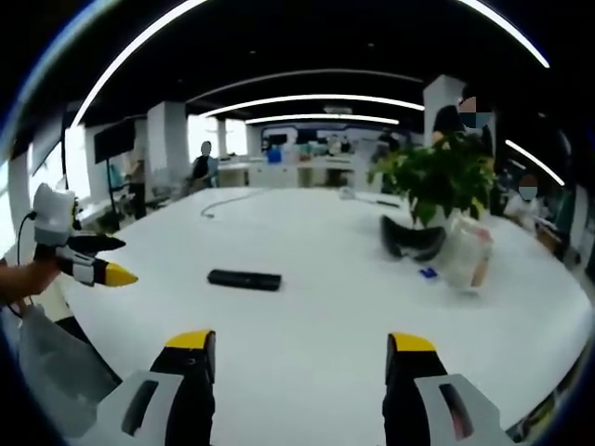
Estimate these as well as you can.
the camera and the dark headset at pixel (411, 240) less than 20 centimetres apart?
No

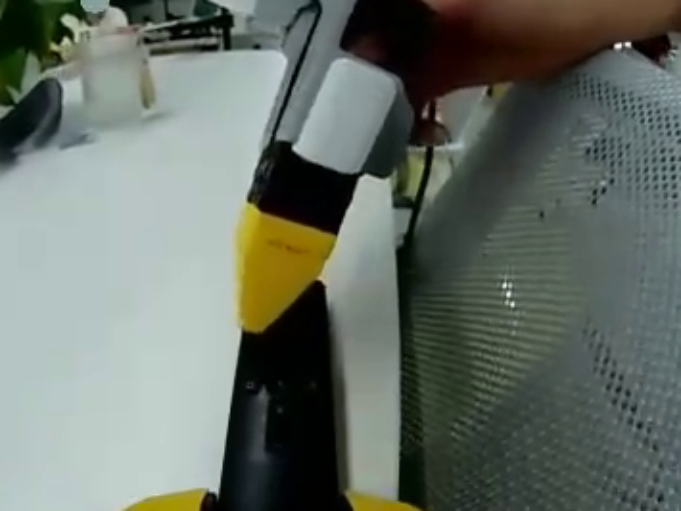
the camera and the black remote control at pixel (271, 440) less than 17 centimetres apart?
Yes

